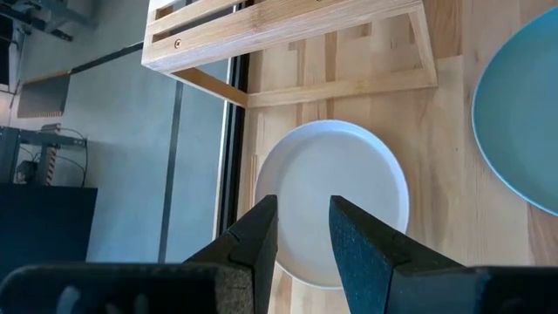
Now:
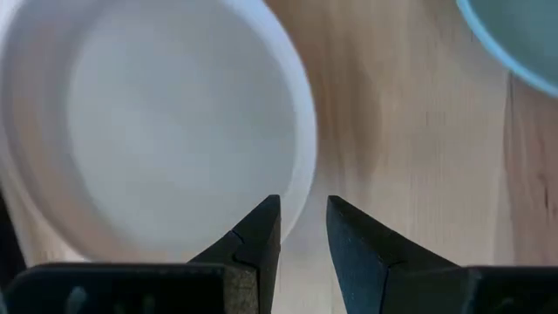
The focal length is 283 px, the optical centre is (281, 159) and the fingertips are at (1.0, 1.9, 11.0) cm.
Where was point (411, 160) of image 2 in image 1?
[468, 237]
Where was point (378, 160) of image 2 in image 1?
[446, 234]
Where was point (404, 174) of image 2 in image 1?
[463, 246]
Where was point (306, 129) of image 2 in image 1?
[403, 203]
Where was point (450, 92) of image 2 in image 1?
[490, 202]
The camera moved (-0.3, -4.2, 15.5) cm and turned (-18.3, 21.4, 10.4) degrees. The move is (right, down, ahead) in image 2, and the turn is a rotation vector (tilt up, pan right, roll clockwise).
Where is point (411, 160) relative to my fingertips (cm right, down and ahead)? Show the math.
Same point in image 1: (468, 237)
Lens distortion: small
Corrected for the turn = (468, 237) rotated by (18.3, -21.4, -10.4) degrees = (341, 119)
Disparity in x = 341 - 411 = -70 px
Pixels from centre = 341 - 281 = 60 px
Depth = (focal length × move right - pixels from centre × move ahead) / disparity = (283 × (-0.3) - 60 × 15.5) / (-70) = (-84.9 - 930) / (-70) = -1014.9 / (-70) = 14.5 cm
Right of the camera = (x - centre x) × depth / focal length = (411 - 281) × 14.5 / 283 = 6.7 cm
Down from the camera = (y - centre y) × depth / focal length = (160 - 159) × 14.5 / 283 = 0.1 cm
From the fingertips = (right, down, depth) - fingertips = (6.7, 0.1, 14.5) - (1.0, 1.9, 11.0) = (5.7, -1.8, 3.5) cm
Between the fingers? no
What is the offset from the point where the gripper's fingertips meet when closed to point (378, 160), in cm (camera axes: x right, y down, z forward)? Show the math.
Same point in image 1: (446, 234)
Lens distortion: small
Corrected for the turn = (446, 234) rotated by (18.3, -21.4, -10.4) degrees = (325, 120)
Disparity in x = 325 - 378 = -53 px
Pixels from centre = 325 - 281 = 44 px
Depth = (focal length × move right - pixels from centre × move ahead) / disparity = (283 × (-0.3) - 44 × 15.5) / (-53) = (-84.9 - 682) / (-53) = -766.9 / (-53) = 14.5 cm
Right of the camera = (x - centre x) × depth / focal length = (378 - 281) × 14.5 / 283 = 5.0 cm
Down from the camera = (y - centre y) × depth / focal length = (160 - 159) × 14.5 / 283 = 0.1 cm
From the fingertips = (right, down, depth) - fingertips = (5.0, 0.1, 14.5) - (1.0, 1.9, 11.0) = (4.0, -1.8, 3.5) cm
Between the fingers? no
